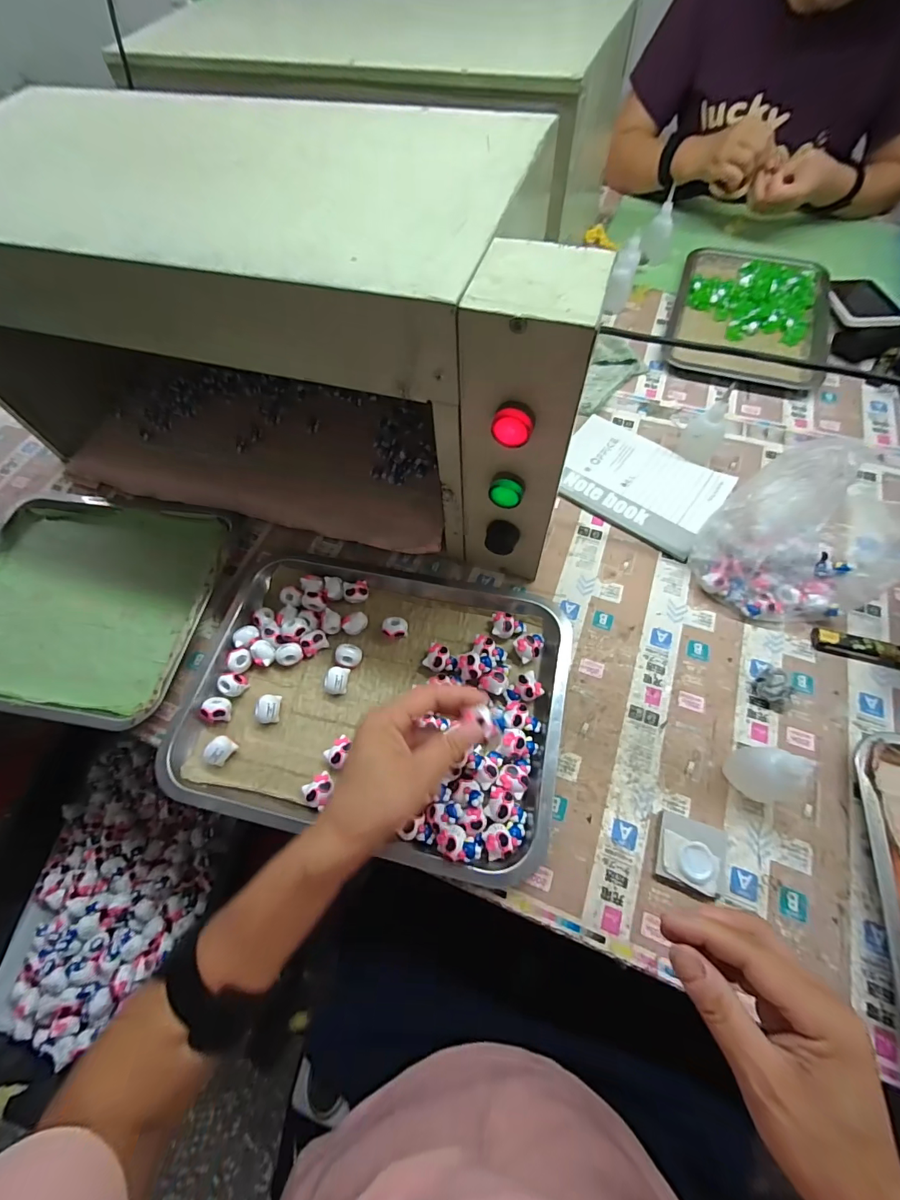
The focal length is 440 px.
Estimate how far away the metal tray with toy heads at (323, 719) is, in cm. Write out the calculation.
Endpoints: (183, 690), (554, 797)
Actual size ≈ 37.5 cm
Apparent size = √((554 − 183)² + (797 − 690)²) = 386 px
Depth = focal length × actual size ÷ apparent size = 440 × 37.5 ÷ 386 = 42.7 cm
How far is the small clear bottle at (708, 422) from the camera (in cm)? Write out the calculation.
Endpoints: (730, 385), (695, 464)
Actual size ≈ 10.1 cm
Apparent size = √((730 − 695)² + (464 − 385)²) = 86 px
Depth = focal length × actual size ÷ apparent size = 440 × 10.1 ÷ 86 = 51.7 cm
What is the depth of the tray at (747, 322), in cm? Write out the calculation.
Endpoints: (665, 330), (830, 329)
Actual size ≈ 25.4 cm
Apparent size = √((830 − 665)² + (330 − 329)²) = 165 px
Depth = focal length × actual size ÷ apparent size = 440 × 25.4 ÷ 165 = 67.7 cm
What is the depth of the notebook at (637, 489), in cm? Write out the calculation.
Endpoints: (570, 440), (720, 507)
Actual size ≈ 20.1 cm
Apparent size = √((720 − 570)² + (507 − 440)²) = 164 px
Depth = focal length × actual size ÷ apparent size = 440 × 20.1 ÷ 164 = 53.9 cm
